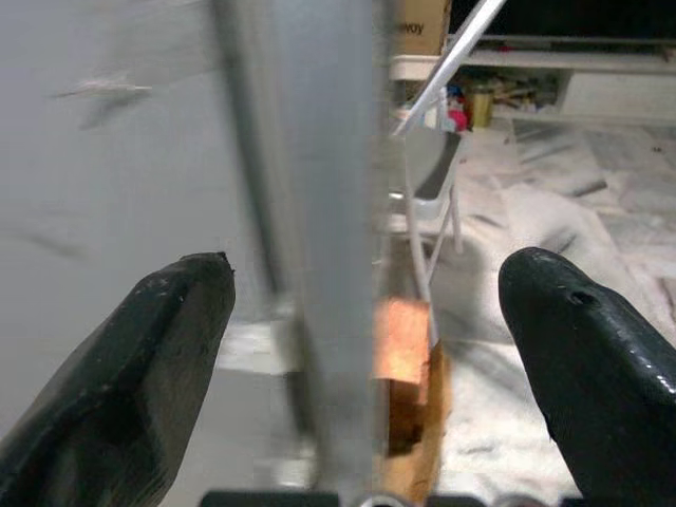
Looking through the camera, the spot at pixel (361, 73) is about 4.6 in away.
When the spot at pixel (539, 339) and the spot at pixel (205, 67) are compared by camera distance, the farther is the spot at pixel (205, 67).
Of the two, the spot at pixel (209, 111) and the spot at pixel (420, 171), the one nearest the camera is the spot at pixel (209, 111).
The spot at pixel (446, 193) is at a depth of 34.0 in.
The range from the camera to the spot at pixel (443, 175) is 35.5 in.
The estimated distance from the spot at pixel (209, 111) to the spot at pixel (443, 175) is 32.7 in.
